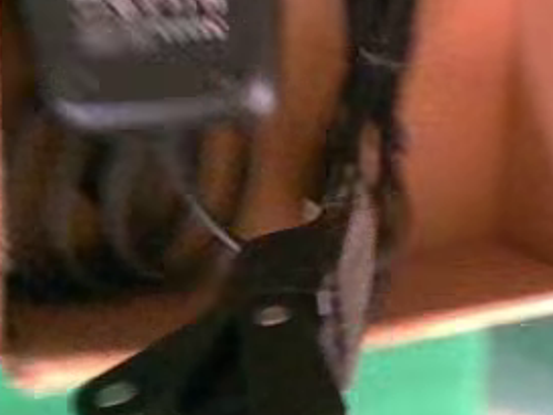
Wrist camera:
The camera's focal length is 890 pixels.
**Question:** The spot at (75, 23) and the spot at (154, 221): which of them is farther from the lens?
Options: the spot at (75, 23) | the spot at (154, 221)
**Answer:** the spot at (154, 221)

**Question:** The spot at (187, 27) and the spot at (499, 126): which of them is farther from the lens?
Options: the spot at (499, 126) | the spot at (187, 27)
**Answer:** the spot at (499, 126)

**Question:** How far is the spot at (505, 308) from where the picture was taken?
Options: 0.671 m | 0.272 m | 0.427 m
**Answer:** 0.272 m

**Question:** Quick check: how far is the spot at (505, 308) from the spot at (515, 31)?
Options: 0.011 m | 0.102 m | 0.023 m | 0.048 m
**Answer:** 0.102 m

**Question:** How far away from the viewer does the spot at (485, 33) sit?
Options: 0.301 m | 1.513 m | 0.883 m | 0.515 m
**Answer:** 0.301 m

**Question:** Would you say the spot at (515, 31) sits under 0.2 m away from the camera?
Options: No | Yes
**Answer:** No

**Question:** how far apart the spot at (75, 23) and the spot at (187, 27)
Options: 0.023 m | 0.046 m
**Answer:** 0.023 m

